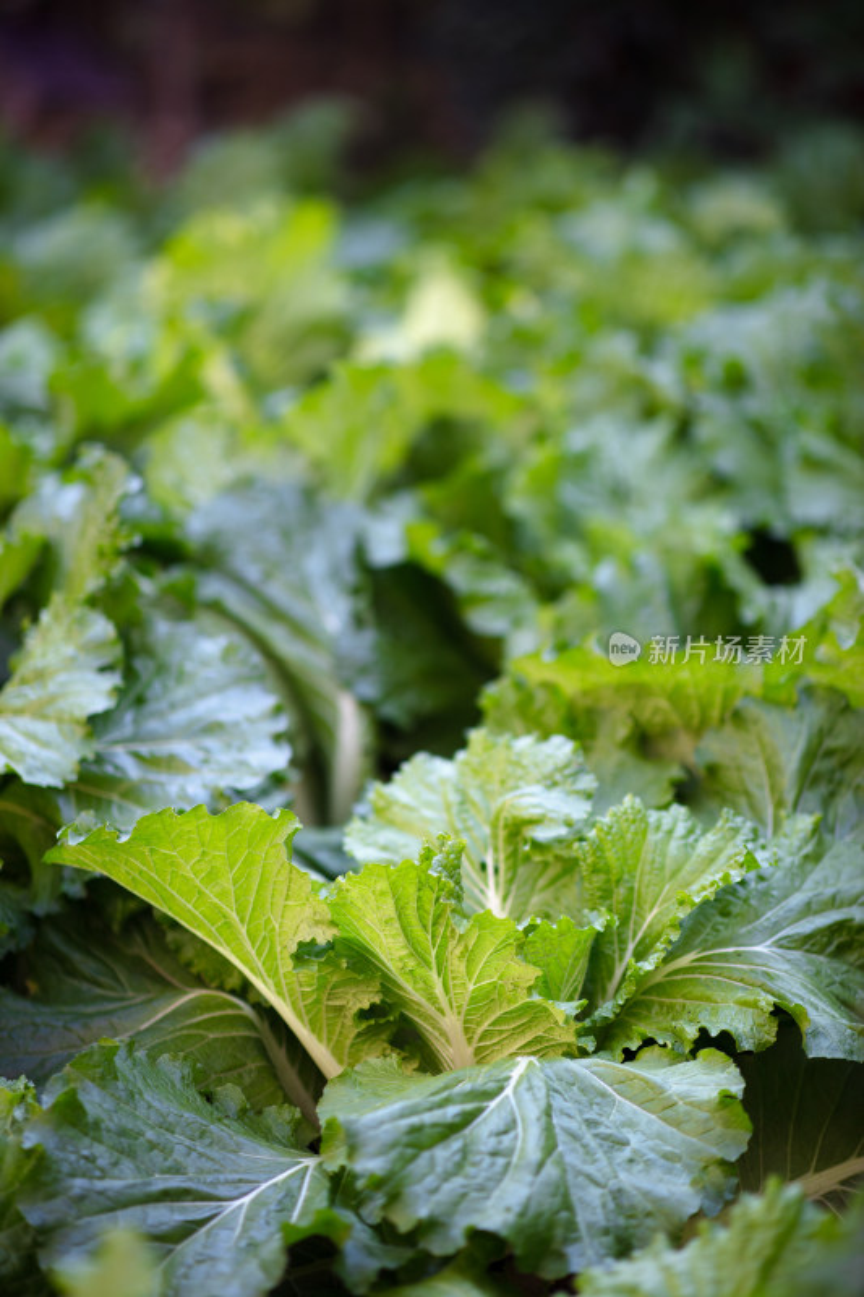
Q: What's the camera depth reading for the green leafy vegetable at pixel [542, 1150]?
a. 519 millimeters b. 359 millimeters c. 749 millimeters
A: c
